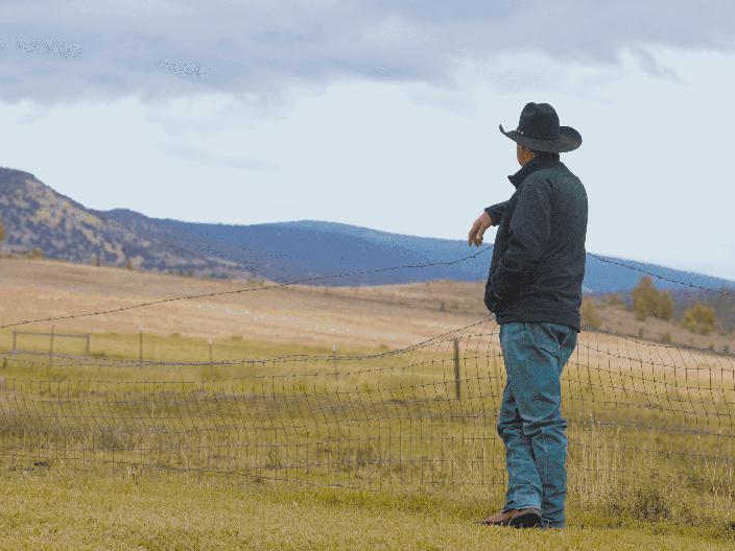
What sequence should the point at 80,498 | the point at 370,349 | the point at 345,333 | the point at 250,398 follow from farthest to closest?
the point at 345,333 → the point at 370,349 → the point at 250,398 → the point at 80,498

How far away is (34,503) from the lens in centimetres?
874

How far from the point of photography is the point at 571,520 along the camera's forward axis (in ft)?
30.9

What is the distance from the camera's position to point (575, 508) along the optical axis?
391 inches

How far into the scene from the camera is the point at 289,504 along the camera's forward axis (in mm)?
9680

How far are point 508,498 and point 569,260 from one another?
184 centimetres

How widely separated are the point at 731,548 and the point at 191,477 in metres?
5.16

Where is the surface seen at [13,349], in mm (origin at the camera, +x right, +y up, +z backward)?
(-12944, -2688, -40125)

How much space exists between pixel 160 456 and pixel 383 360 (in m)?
35.0

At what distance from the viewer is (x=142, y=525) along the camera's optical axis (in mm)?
7883

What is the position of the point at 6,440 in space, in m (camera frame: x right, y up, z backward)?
(-4.64, -2.13, -14.13)

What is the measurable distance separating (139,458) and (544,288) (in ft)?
23.3

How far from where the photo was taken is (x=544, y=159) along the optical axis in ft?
27.1

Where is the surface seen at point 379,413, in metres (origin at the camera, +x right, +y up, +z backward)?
(0.24, -2.77, -21.98)

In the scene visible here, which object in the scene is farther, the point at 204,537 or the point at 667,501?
the point at 667,501

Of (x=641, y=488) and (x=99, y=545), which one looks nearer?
(x=99, y=545)

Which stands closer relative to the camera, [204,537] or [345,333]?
[204,537]

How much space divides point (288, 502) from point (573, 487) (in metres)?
2.65

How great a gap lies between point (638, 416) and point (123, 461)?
14.2 metres

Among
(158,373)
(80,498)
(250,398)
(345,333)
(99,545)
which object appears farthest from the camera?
(345,333)

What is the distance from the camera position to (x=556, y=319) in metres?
7.97

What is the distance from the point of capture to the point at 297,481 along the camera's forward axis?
10.7 m

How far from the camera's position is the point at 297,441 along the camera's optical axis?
17250mm
